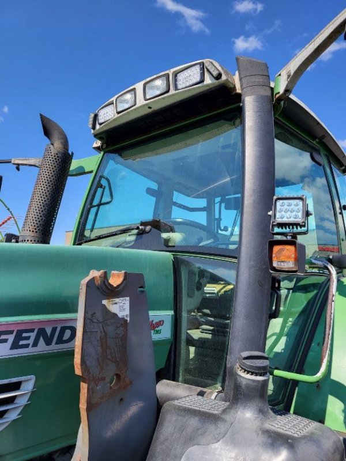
the handrail seen at (327, 329) ↔ the light housing seen at (286, 256) distance = 39cm
d(the cab window glass seen at (308, 184), the windshield seen at (170, 192)) = 87cm
the light housing seen at (286, 256) camera depth = 242cm
range the spot at pixel (63, 358) to the black vertical pipe seen at (254, 215) = 103cm
depth at the black vertical pipe seen at (254, 215) = 250cm
sensor-to-handrail seen at (327, 329) distance = 252cm
measured distance the spot at pixel (308, 182) to the spot at pixel (262, 129) = 107cm
